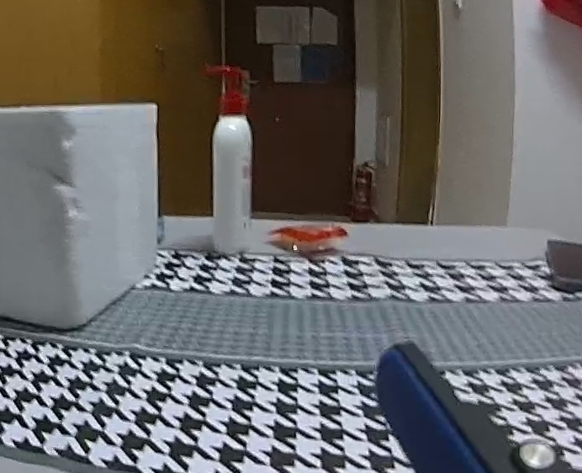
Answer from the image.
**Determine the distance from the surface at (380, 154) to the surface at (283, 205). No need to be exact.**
Approximately 913 millimetres.

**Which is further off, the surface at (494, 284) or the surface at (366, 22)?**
The surface at (366, 22).

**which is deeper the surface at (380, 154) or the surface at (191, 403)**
The surface at (380, 154).

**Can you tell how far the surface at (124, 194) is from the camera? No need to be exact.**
Approximately 401 millimetres.

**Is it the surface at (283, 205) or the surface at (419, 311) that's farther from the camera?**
The surface at (283, 205).

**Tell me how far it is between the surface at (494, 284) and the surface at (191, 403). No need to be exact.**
Approximately 338 millimetres.

